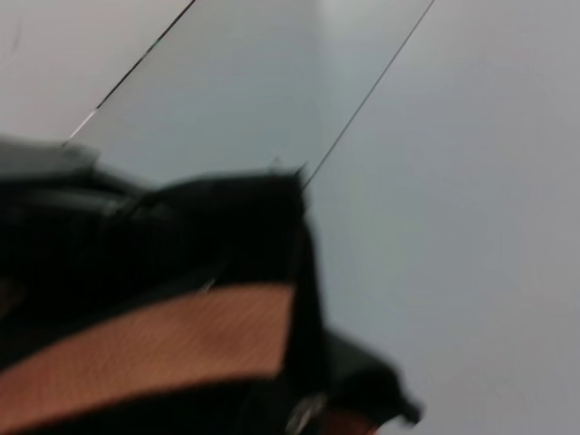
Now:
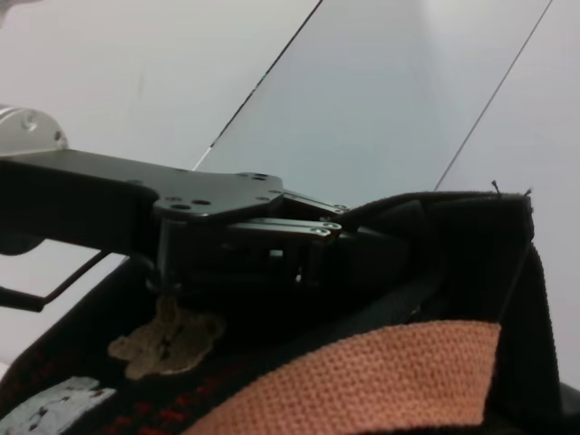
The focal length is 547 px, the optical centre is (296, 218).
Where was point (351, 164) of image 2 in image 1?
[241, 144]
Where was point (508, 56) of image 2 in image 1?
[394, 53]
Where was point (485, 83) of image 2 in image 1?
[371, 77]
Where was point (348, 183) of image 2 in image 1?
[237, 163]
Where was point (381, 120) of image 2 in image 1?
[272, 103]
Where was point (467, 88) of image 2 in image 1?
[354, 79]
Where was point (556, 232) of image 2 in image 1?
[422, 220]
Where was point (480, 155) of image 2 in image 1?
[362, 145]
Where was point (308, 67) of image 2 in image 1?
[204, 42]
